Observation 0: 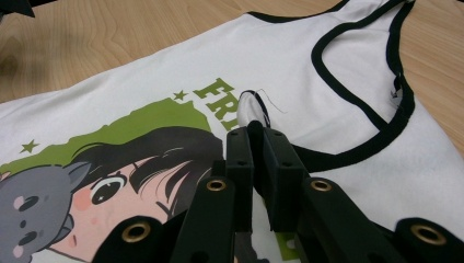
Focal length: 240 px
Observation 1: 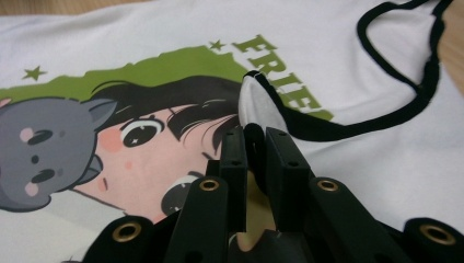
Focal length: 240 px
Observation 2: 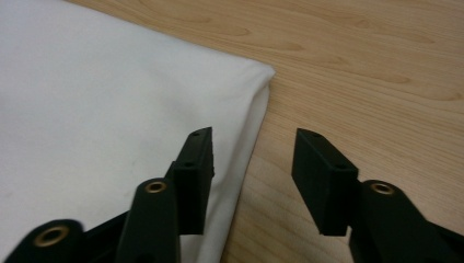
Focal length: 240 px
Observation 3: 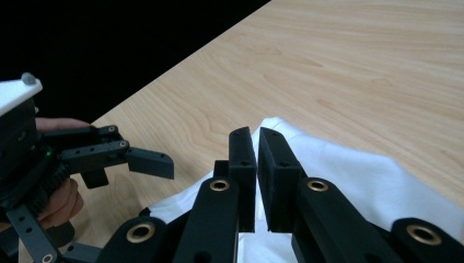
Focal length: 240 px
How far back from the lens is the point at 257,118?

27.9 centimetres.

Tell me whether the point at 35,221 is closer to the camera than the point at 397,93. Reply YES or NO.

YES.

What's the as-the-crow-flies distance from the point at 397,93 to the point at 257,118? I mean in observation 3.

14.5 centimetres.

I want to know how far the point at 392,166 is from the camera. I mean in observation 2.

14.1 centimetres.

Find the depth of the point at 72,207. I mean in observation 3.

19.4 centimetres.

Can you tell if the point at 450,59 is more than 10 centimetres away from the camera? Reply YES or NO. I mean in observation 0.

YES.

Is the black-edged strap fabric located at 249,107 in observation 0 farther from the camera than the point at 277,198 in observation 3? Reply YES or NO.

YES.

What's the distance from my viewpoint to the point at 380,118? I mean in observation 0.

16.7 centimetres.

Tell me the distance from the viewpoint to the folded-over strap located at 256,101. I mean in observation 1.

11.7 centimetres.

